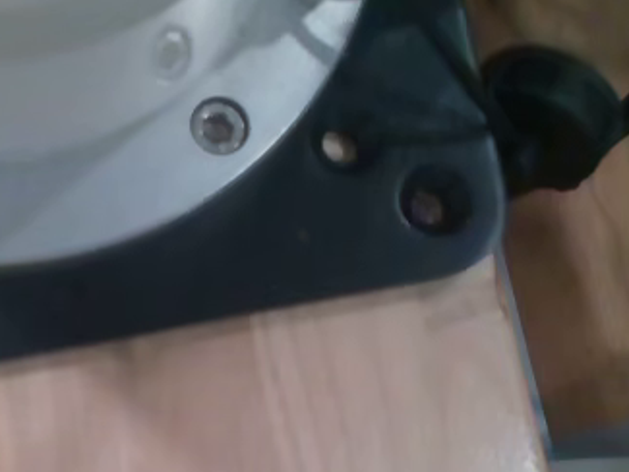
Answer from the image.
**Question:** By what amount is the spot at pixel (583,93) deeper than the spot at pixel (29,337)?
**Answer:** 2.5 cm

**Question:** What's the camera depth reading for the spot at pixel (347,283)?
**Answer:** 17.9 cm

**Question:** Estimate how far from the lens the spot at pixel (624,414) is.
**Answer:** 107.0 cm

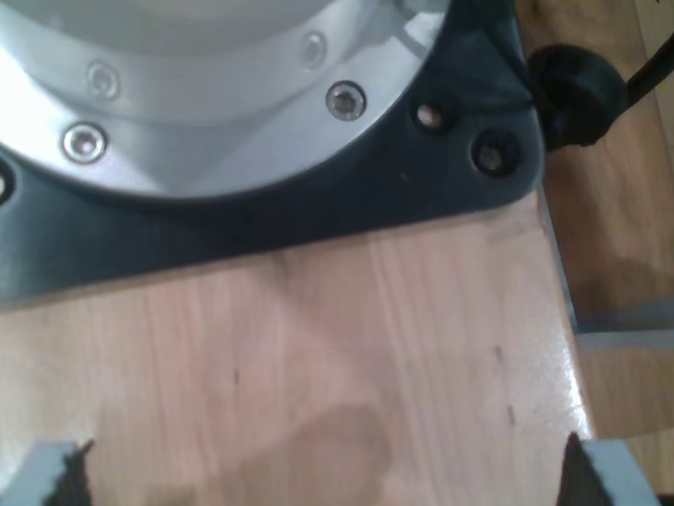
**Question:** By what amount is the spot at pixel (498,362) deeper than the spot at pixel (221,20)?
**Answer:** 8.7 cm

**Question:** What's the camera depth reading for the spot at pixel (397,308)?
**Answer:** 18.1 cm

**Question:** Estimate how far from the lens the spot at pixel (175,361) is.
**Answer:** 17.4 cm

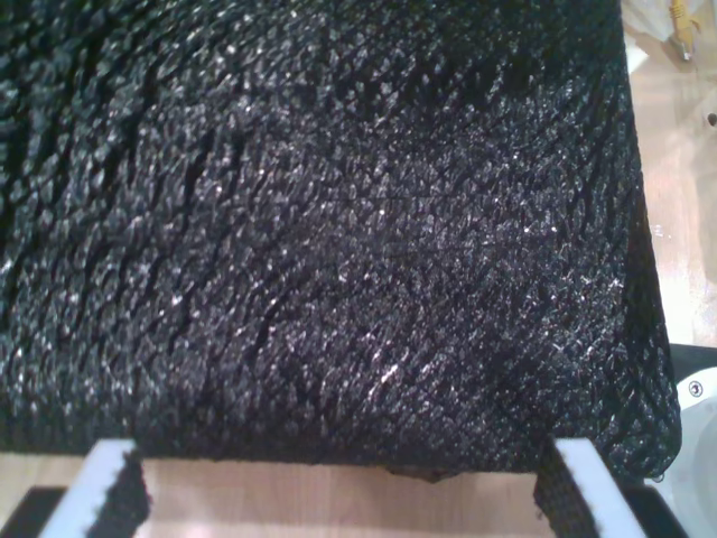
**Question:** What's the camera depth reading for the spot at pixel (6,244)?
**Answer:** 25.1 cm

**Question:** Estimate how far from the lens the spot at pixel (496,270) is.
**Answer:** 28.3 cm

